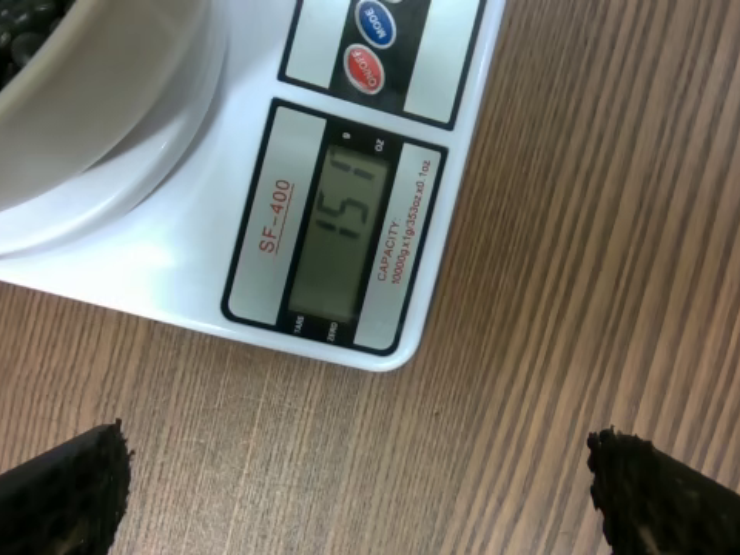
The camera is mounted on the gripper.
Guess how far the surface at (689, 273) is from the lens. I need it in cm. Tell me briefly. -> From the viewpoint of this photo, the surface at (689, 273) is 17.2 centimeters away.
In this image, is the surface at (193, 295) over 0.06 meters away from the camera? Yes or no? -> yes
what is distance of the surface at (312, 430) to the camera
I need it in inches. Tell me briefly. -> Relative to the camera, the surface at (312, 430) sits at a depth of 6.9 inches.
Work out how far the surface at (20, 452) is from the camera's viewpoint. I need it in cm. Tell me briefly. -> The z-distance from the camera to the surface at (20, 452) is 17.5 centimeters.
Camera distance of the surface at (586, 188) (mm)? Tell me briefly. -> The distance from the camera to the surface at (586, 188) is 171 millimeters.
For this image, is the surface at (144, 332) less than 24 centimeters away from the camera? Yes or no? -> yes
